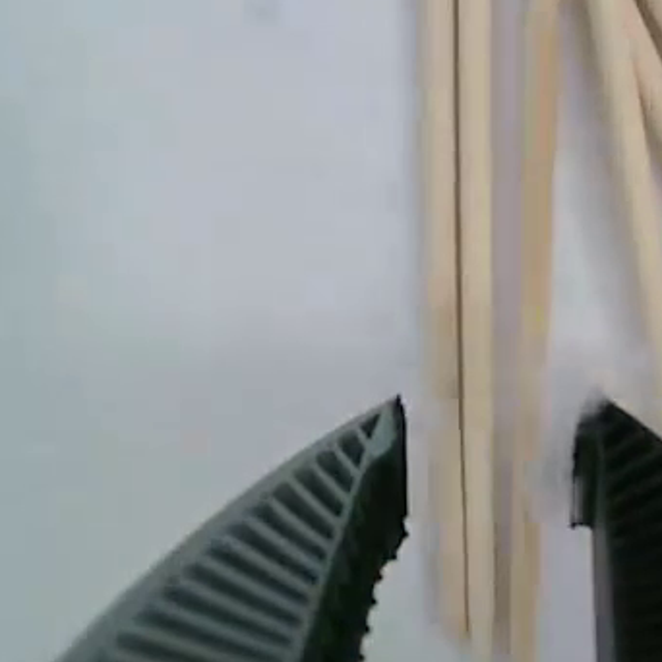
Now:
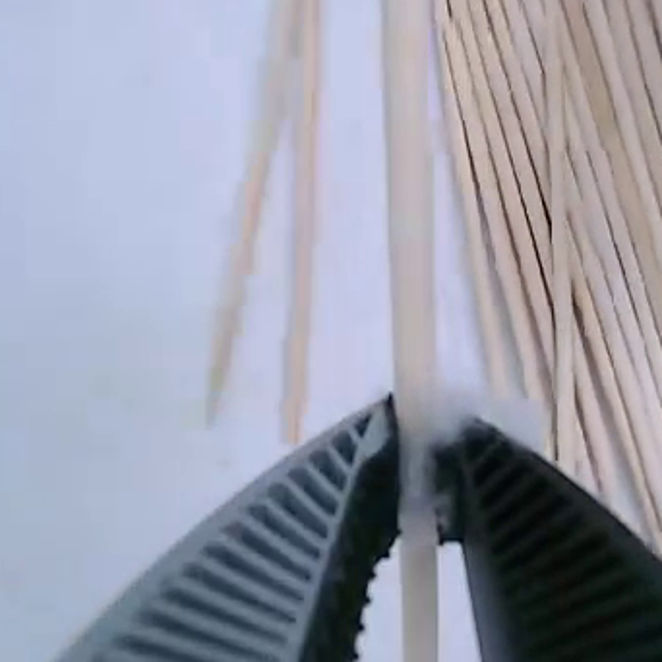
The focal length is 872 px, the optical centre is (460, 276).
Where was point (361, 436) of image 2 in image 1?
on the gripper
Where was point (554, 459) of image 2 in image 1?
out of view
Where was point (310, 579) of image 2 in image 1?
on the gripper
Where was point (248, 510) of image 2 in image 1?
on the gripper
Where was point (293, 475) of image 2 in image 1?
on the gripper
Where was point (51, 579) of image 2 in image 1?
out of view
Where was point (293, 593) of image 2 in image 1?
on the gripper
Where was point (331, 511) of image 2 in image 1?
on the gripper
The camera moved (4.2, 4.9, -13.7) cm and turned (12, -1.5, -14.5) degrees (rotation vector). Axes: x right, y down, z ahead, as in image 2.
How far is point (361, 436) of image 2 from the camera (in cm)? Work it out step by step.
Match in image 1: it moves with the camera, so can't triangulate
Depth ≈ 12.2 cm
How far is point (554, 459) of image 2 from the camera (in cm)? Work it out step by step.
Match in image 1: out of view, so can't triangulate
Depth ≈ 27.5 cm
